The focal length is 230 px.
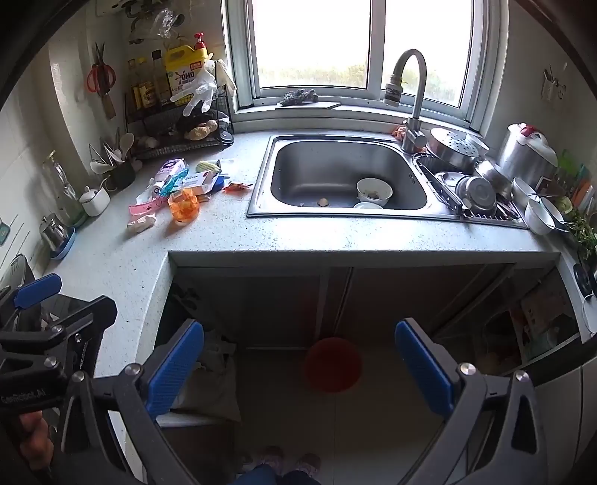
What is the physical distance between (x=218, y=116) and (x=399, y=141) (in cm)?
61.4

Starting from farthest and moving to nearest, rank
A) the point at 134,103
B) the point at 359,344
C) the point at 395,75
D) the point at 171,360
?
the point at 359,344 > the point at 134,103 > the point at 395,75 > the point at 171,360

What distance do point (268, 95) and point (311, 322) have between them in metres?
0.815

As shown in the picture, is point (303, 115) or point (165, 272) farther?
point (303, 115)

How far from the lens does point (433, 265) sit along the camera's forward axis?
38.7cm

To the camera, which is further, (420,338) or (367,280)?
(367,280)

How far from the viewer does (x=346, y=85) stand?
2.195 feet

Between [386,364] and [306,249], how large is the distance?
32.49 inches

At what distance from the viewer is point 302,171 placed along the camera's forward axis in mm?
731

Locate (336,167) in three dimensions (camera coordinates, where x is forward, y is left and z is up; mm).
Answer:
(717, -126, 294)

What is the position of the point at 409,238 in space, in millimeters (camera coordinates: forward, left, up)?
(381, -202, 31)

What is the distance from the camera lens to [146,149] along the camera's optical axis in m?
0.602

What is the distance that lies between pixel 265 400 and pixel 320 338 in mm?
381

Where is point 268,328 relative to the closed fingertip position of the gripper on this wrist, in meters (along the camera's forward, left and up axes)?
(0.588, 0.102, -0.207)

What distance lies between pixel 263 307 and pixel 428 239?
0.425m

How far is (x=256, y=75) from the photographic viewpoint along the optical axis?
0.610 m

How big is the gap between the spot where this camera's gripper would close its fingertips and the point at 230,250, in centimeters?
27.7

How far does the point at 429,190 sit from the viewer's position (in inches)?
19.01

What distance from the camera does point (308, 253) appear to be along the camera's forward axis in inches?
14.69

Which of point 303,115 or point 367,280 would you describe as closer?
point 367,280

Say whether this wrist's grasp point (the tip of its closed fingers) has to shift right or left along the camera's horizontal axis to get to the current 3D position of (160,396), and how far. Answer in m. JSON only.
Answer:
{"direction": "left", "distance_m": 0.051}

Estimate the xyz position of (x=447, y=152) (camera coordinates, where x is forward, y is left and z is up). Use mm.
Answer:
(562, -476, 332)

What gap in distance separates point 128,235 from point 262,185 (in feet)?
1.118

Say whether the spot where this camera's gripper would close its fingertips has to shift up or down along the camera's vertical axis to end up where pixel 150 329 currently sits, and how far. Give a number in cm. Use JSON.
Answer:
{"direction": "down", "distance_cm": 9.0}

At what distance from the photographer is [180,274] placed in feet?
1.445

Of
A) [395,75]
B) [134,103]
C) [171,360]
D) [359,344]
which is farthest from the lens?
[359,344]

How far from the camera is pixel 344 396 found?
2.698ft
